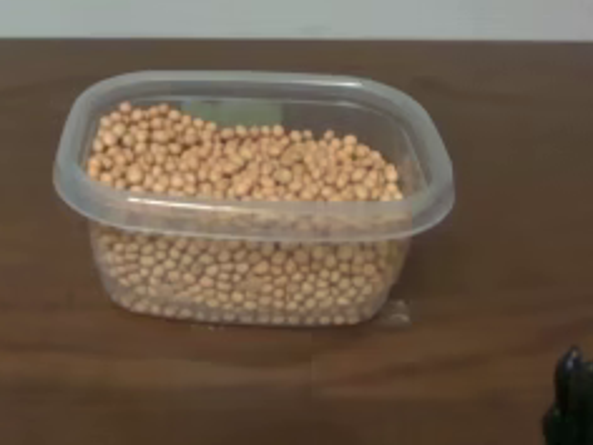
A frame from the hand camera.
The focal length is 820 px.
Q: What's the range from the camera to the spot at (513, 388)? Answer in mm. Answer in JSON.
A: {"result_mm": 346}
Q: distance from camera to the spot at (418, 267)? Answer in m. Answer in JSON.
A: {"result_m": 0.404}
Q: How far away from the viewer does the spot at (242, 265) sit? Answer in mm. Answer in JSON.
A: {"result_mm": 323}
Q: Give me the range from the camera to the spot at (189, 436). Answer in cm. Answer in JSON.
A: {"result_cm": 30.5}
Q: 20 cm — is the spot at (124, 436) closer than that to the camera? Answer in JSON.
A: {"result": false}
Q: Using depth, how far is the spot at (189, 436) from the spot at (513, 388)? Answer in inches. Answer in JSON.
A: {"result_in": 5.1}
